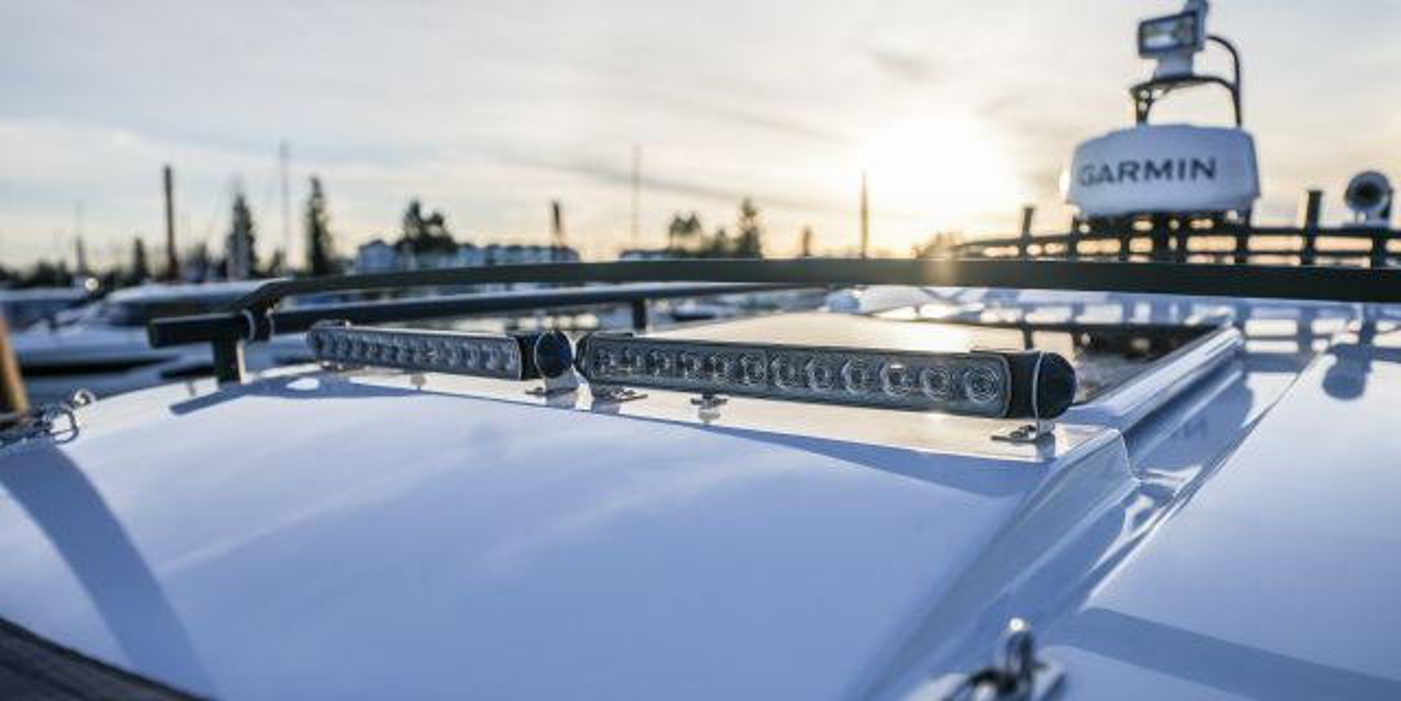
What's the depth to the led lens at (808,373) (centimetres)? 117
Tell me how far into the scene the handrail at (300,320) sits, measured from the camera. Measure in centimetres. 169
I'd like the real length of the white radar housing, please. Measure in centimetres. 47
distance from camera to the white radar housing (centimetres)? 283
